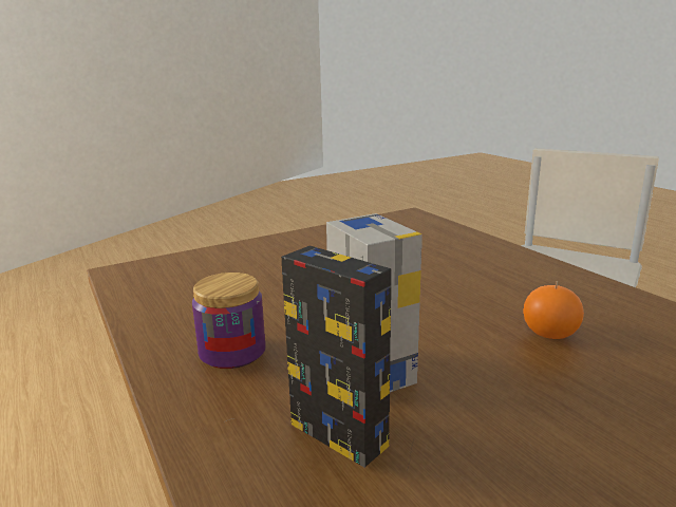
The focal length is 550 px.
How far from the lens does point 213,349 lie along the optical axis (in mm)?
653

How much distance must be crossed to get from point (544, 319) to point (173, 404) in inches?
18.06

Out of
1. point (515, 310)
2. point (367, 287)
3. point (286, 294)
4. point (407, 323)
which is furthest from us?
point (515, 310)

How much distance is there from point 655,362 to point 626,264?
1516 millimetres

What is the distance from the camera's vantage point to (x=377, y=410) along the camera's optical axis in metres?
0.499

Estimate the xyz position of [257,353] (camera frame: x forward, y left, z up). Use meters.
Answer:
(0.675, 0.100, -0.124)

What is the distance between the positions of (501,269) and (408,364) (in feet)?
1.316

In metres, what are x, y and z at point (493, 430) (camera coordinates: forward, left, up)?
(0.552, -0.156, -0.178)

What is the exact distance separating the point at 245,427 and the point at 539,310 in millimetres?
390

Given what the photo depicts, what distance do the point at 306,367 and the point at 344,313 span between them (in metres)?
0.088

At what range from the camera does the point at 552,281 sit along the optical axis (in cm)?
89.6

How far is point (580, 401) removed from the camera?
59.3cm

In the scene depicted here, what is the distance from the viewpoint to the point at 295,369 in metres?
0.533

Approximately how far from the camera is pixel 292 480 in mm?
492

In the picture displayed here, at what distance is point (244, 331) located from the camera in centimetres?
65.1

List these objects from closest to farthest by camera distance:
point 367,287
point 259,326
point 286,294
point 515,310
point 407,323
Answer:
point 367,287
point 286,294
point 407,323
point 259,326
point 515,310

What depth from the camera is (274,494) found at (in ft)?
1.561

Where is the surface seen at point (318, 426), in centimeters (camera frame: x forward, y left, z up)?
(53.4, 1.9, -16.9)

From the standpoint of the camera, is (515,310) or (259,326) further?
(515,310)

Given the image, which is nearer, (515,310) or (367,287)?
(367,287)

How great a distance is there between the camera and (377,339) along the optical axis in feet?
1.553

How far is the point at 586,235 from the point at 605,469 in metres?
1.772

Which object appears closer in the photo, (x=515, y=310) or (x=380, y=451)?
(x=380, y=451)
